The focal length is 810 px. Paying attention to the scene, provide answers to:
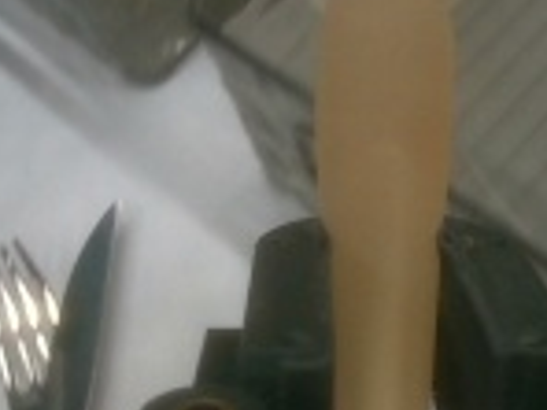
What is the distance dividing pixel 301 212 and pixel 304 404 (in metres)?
0.176

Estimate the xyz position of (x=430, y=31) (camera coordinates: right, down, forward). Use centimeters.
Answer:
(1.7, -1.8, 8.4)

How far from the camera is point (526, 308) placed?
7.5 cm

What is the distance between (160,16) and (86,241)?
7.5 cm

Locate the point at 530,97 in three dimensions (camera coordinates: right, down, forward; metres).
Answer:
(0.078, -0.033, 0.242)

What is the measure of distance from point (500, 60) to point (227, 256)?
0.105 metres

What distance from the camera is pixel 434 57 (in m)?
0.084

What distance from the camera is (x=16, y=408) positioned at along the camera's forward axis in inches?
9.05

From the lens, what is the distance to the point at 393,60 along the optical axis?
82 mm

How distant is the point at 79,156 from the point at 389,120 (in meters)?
0.204

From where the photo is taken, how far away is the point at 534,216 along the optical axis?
0.225 metres

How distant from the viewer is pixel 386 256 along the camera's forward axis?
83mm

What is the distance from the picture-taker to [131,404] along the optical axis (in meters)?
0.225

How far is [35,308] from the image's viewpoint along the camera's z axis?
24.6cm

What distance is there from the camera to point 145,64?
0.881 feet

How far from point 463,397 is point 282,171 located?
154 millimetres

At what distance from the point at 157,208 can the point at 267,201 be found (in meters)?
0.036

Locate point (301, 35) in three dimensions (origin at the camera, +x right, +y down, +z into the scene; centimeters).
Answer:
(0.8, -4.8, 22.7)
